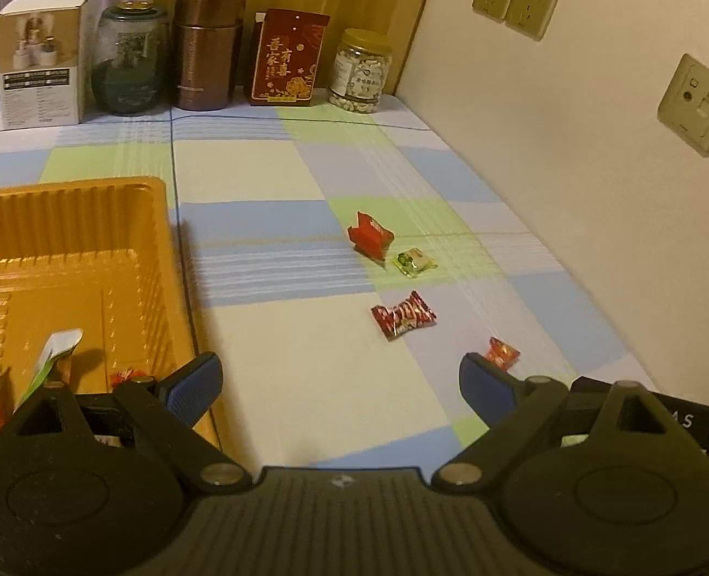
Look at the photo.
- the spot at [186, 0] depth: 44.3 cm
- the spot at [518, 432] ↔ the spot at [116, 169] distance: 50.4 cm
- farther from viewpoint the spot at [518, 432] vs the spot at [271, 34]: the spot at [271, 34]
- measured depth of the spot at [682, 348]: 36.6 cm
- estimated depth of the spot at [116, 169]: 42.2 cm
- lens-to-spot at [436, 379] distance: 33.9 cm
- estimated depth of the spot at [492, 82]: 57.3 cm
